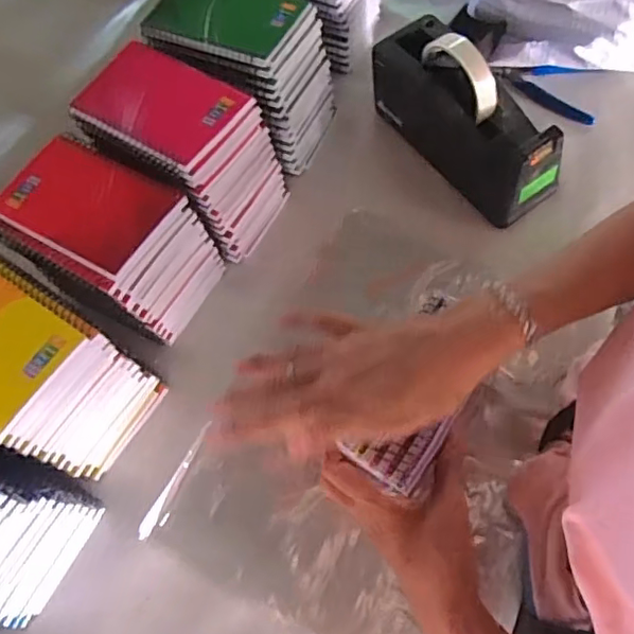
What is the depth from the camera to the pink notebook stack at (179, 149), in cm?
54.3
